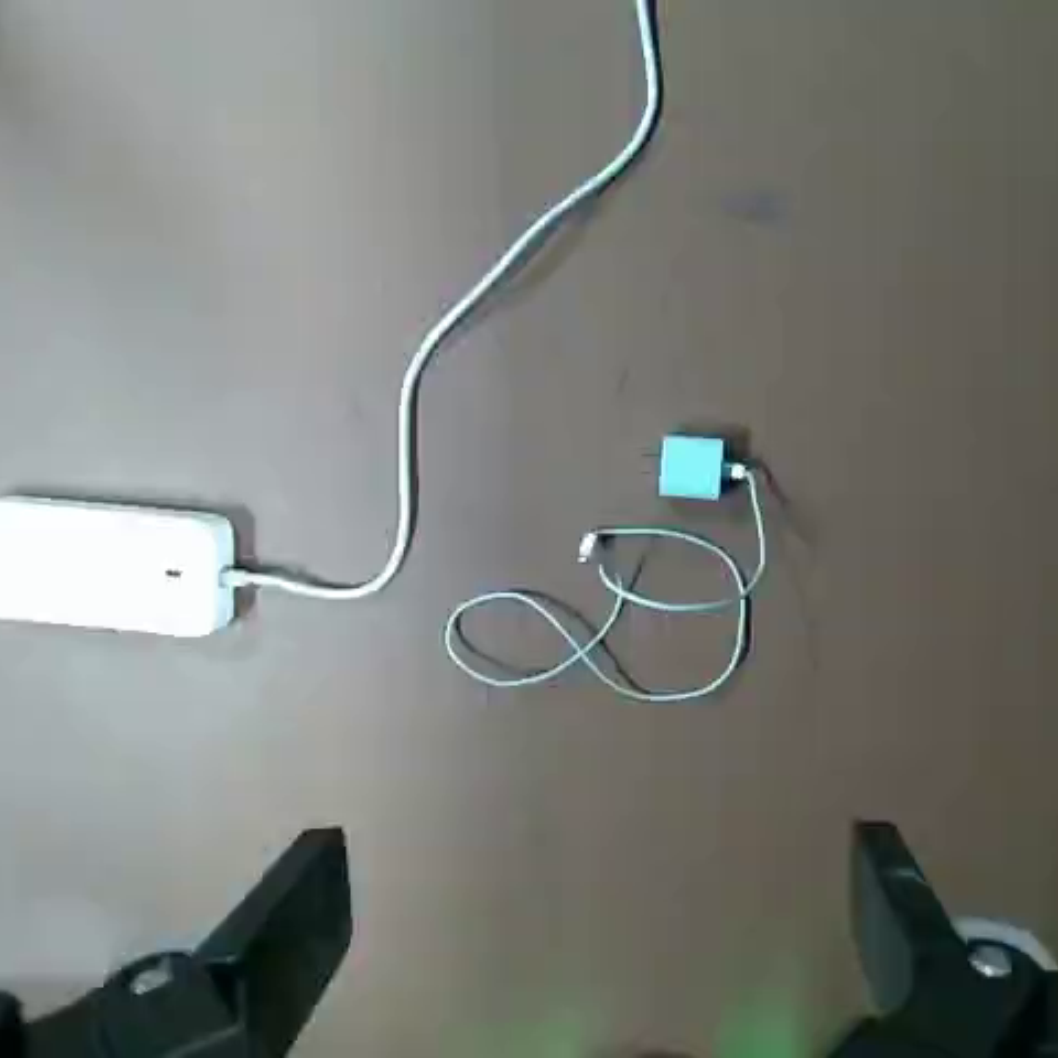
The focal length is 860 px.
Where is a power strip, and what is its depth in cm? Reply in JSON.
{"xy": [98, 569], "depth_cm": 61.2}
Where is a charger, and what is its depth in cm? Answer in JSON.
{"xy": [697, 470], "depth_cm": 59.1}
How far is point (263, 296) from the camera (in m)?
0.60
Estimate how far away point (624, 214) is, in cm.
58.8
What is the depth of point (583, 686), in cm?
64.8
